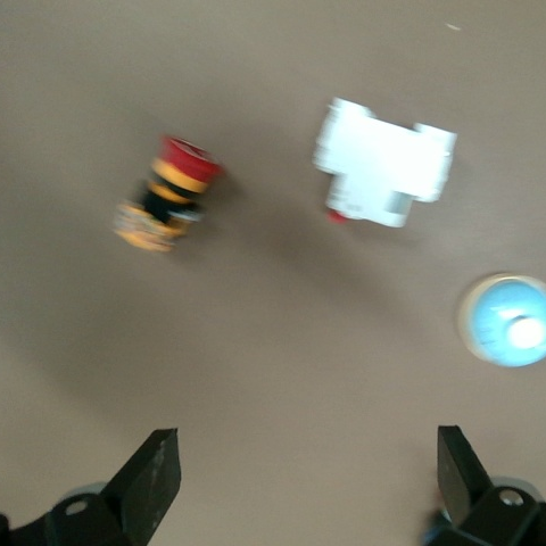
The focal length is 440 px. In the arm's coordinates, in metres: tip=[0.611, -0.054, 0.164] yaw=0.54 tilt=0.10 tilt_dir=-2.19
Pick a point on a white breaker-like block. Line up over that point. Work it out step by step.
White breaker-like block: pixel (386, 165)
Spot straight below the gripper: (341, 319)
Error right in the picture ~ 0.031 m
Error up in the picture ~ 0.108 m
Picture right, in the arm's axes = (cos(yaw), sin(yaw)) = (cos(0.54), sin(0.54)) = (0.858, 0.514)
Picture up, in the arm's axes = (-sin(yaw), cos(yaw)) = (-0.514, 0.858)
Move = error right * picture right + error up * picture up = 0.031 * (0.858, 0.514) + 0.108 * (-0.514, 0.858) = (-0.029, 0.109) m
Goal = tip + move = (0.611, -0.054) + (-0.029, 0.109) = (0.582, 0.055) m
Length of the move = sqrt((-0.029)**2 + 0.109**2) = 0.113 m
Lined up before the move (within 0.02 m)? 0.113 >= 0.02, so no
